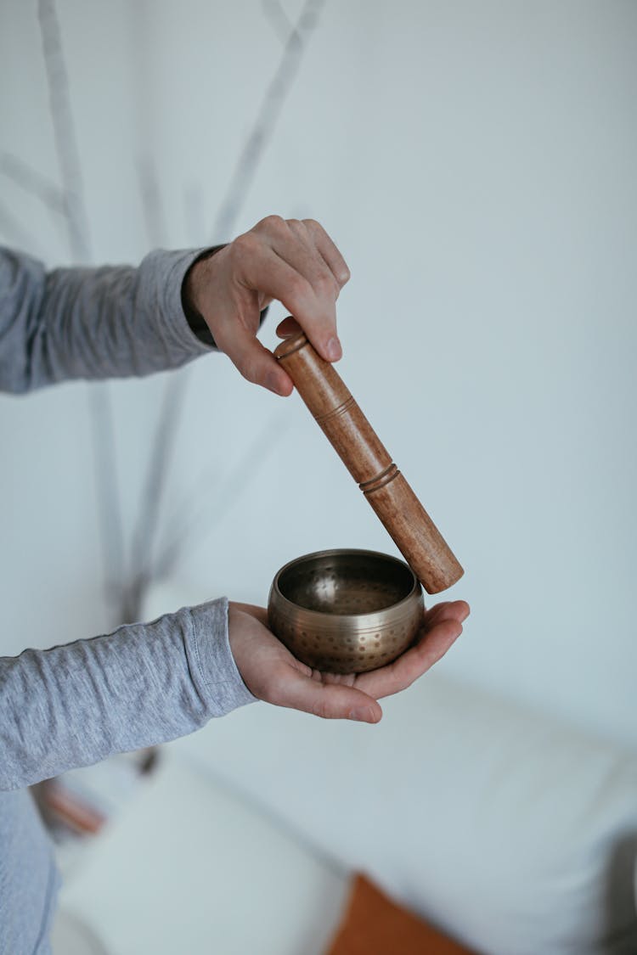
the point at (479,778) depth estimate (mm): 1001
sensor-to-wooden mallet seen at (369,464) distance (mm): 669
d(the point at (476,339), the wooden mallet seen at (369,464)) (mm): 354
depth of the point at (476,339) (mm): 983
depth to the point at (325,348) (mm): 646
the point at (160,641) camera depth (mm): 629
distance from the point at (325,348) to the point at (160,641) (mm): 199
